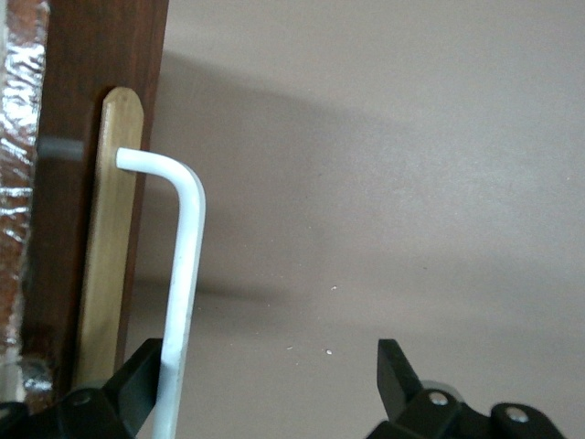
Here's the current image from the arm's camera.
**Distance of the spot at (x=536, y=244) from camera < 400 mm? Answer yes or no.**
yes

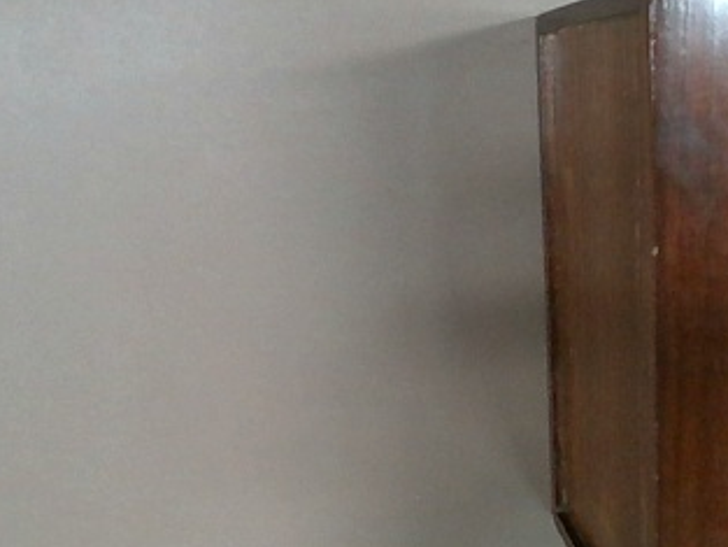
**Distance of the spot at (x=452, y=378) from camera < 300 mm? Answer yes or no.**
no

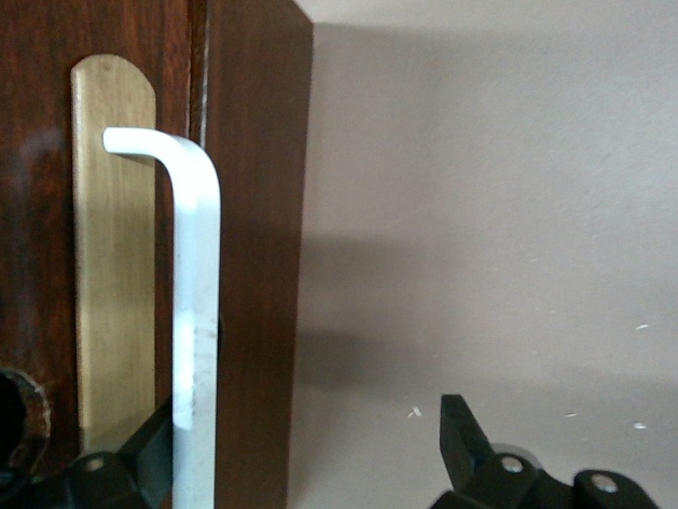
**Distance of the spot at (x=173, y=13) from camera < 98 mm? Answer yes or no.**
no

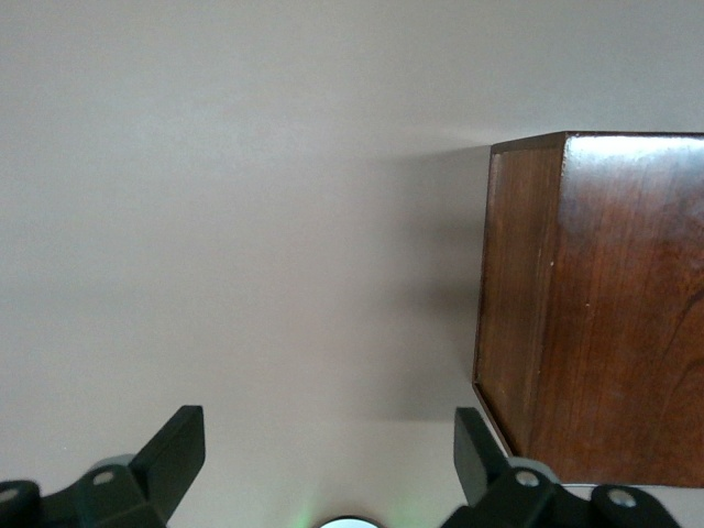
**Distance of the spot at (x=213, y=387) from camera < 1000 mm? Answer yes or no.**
yes

